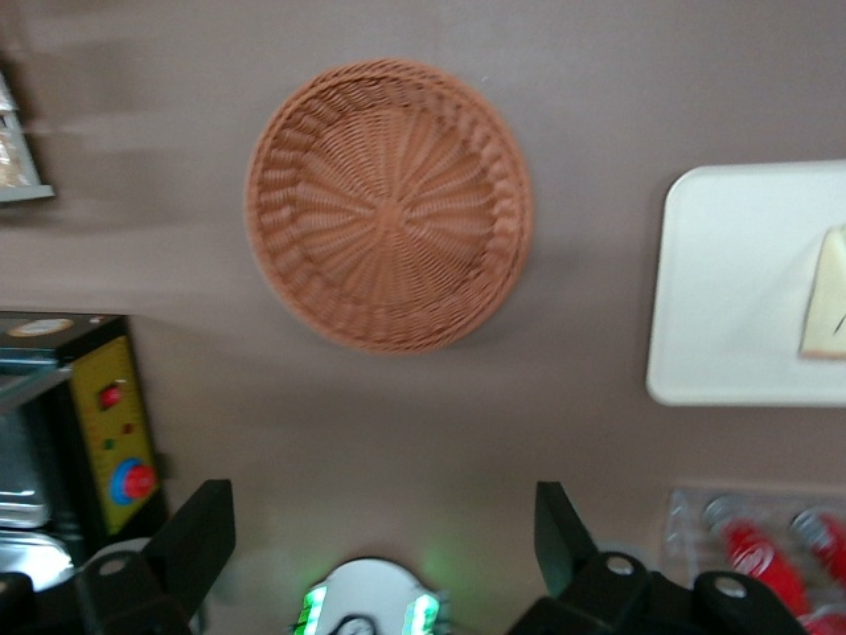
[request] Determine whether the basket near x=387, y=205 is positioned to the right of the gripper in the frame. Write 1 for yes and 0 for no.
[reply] 0
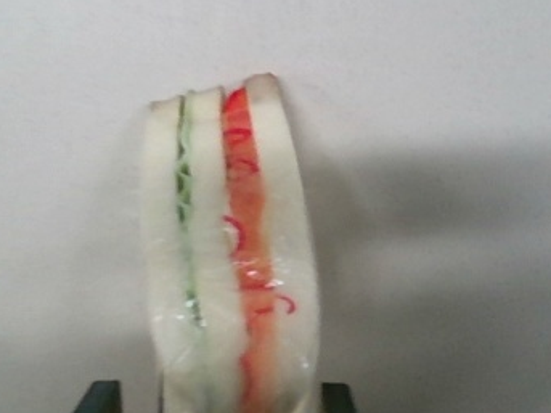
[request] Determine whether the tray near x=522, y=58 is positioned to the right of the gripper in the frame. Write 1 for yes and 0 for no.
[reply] 1
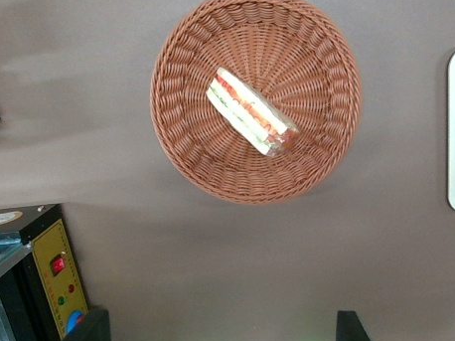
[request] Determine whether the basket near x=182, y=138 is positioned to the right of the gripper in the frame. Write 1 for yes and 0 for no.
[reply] 0
